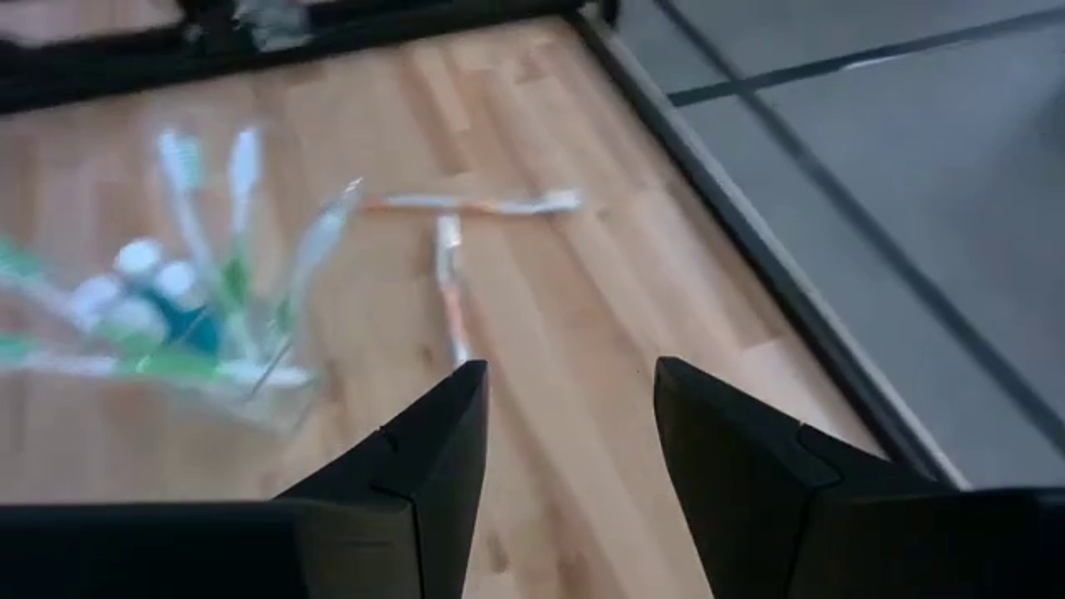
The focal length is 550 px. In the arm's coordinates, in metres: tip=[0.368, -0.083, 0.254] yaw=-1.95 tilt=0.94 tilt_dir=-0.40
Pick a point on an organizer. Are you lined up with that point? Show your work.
Organizer: at (183, 316)
Going straight down, the gripper lands at: (535, 565)
Error right in the picture ≈ -0.208 m
Error up in the picture ≈ 0.117 m
Picture right, in the arm's axes = (cos(yaw), sin(yaw)) = (cos(-1.95), sin(-1.95)) = (-0.370, -0.929)
Picture up, in the arm's axes = (-sin(yaw), cos(yaw)) = (0.929, -0.370)
Move = error right · picture right + error up · picture up = -0.208 · (-0.370, -0.929) + 0.117 · (0.929, -0.370) = (0.186, 0.150) m
Goal = tip + move = (0.368, -0.083) + (0.186, 0.150) = (0.554, 0.067) m
Distance to move = √(0.186² + 0.150²) = 0.239 m
Lined up (within 0.02 m)? 0.239 ≥ 0.02, so no
